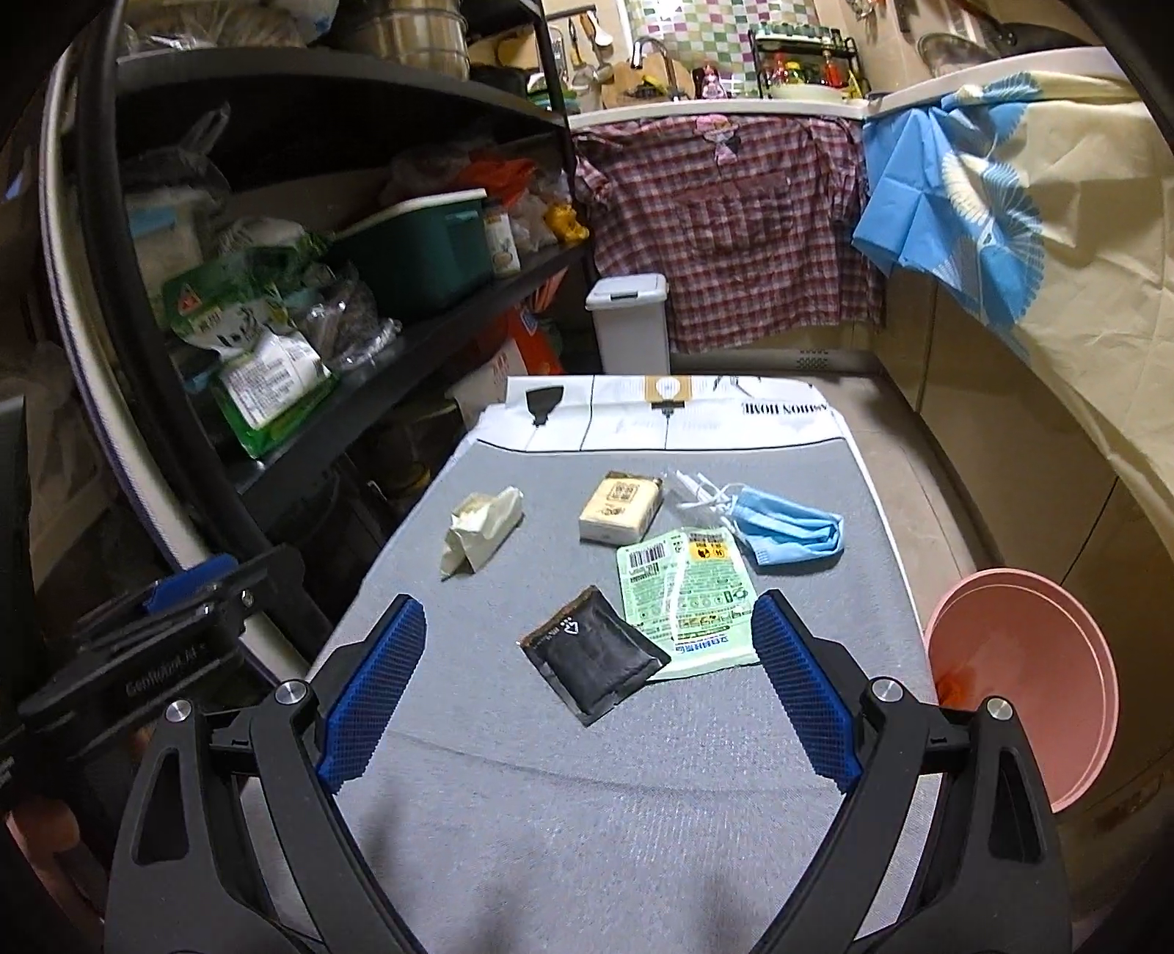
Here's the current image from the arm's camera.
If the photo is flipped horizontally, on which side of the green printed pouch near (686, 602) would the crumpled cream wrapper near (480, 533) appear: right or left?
right
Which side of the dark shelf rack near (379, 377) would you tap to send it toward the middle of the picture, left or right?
left
